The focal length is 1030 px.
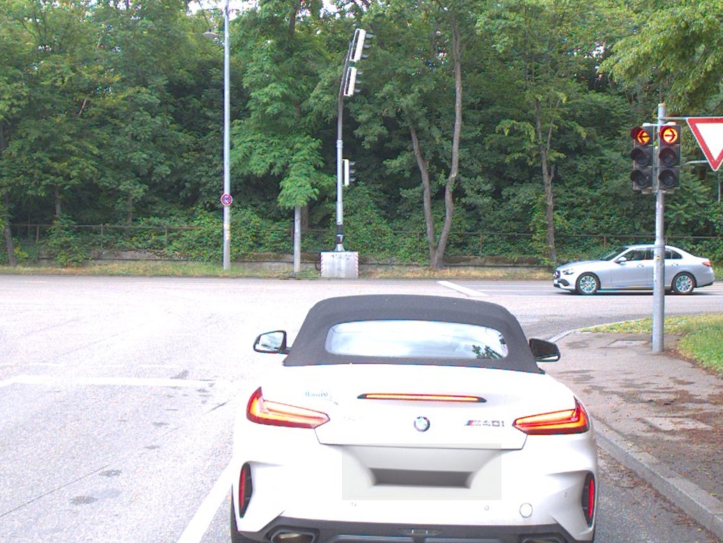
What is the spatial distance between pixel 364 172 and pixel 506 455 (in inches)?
1551

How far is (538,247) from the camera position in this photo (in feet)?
132

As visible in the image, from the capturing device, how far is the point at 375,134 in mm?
39903

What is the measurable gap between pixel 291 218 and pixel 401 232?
5.07 metres

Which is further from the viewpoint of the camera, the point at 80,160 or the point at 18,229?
the point at 18,229

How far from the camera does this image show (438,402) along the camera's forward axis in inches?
181

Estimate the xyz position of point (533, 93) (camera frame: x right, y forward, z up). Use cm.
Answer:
(654, 3906, 645)

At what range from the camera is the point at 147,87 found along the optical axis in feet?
151

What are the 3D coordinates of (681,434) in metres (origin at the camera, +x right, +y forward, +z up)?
(2.70, 8.61, -1.31)

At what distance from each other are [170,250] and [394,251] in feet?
29.1

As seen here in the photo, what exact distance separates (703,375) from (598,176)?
1269 inches

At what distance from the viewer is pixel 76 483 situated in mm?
7018

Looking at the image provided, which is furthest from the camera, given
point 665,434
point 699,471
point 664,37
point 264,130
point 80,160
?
point 264,130

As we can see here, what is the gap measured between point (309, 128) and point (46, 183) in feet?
33.8

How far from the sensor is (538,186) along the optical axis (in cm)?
4071

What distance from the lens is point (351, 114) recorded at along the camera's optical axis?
40426mm

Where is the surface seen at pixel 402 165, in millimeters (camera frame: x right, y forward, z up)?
(1641, 41341, 4059)

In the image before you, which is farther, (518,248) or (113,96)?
(113,96)

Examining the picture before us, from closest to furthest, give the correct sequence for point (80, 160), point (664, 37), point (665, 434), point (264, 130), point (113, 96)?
point (665, 434) → point (664, 37) → point (80, 160) → point (264, 130) → point (113, 96)

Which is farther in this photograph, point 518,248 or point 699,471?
point 518,248

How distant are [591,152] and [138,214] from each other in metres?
19.0

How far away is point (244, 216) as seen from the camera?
1629 inches

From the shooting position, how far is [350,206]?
4108cm
